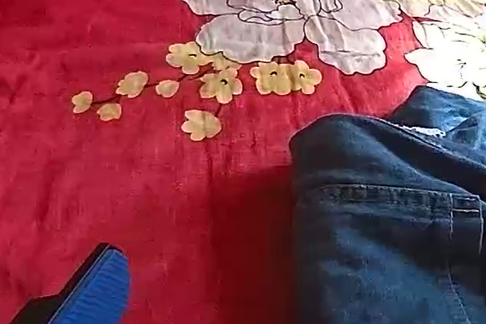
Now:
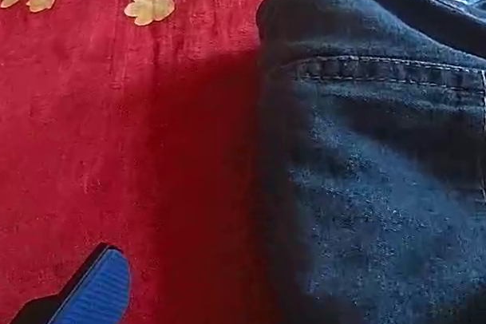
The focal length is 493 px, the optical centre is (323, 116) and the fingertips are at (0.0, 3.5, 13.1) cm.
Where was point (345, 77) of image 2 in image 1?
[356, 199]
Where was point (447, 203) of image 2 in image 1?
[424, 284]
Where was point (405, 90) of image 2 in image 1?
[397, 209]
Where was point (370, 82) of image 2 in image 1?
[374, 203]
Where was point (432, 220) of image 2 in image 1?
[413, 295]
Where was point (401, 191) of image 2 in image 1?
[393, 276]
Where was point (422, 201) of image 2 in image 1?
[408, 283]
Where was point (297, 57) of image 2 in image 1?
[322, 184]
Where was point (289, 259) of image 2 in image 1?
[320, 321]
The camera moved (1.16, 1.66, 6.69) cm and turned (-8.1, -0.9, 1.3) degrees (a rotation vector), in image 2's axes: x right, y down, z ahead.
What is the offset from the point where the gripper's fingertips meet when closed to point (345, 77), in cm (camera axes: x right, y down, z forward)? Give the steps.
Same point in image 1: (356, 199)
Lens distortion: small
Corrected for the turn = (356, 199) rotated by (8.1, 0.9, -1.3) degrees = (364, 128)
Disparity in y = 128 - 77 = 51 px
Pixels from centre = 128 - 116 = 12 px
Depth = (focal length · move down - pixels from centre · move ahead) / disparity = (493 · 1.66 - 12 · 6.69) / 51 = (818.38 - 80.28) / 51 = 738.1 / 51 = 14.5 cm
Right of the camera = (x - centre x) · depth / focal length = (345 - 323) · 14.5 / 493 = 0.6 cm
Down from the camera = (y - centre y) · depth / focal length = (77 - 116) · 14.5 / 493 = -1.1 cm
Offset = (right, down, depth) - fingertips = (0.6, -1.1, 14.5) - (0.0, 3.5, 13.1) = (0.6, -4.6, 1.4) cm
Would the fingertips close on that exact spot? no
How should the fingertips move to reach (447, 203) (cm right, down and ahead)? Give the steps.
Same point in image 1: (424, 284)
Lens distortion: too large to triangulate
Estimated depth ≈ 12.5 cm
Right of the camera = (x - centre x) · depth / focal length = (447 - 323) · 12.5 / 493 = 3.1 cm
Down from the camera = (y - centre y) · depth / focal length = (203 - 116) · 12.5 / 493 = 2.2 cm
Offset = (right, down, depth) - fingertips = (3.1, 2.2, 12.5) - (0.0, 3.5, 13.1) = (3.1, -1.3, -0.6) cm
Would the fingertips close on that exact spot? maybe
